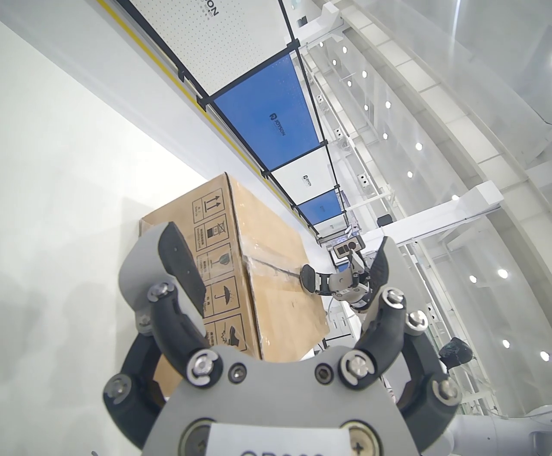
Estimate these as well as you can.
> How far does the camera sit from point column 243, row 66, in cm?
198.3 centimeters.
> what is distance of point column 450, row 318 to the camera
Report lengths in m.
5.682 meters.
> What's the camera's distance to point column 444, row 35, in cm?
391.0 centimeters.
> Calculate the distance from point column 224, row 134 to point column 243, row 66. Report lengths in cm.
75.4 centimeters.
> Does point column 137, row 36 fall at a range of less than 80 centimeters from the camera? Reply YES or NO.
NO.
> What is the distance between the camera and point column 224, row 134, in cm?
248.2 centimeters.
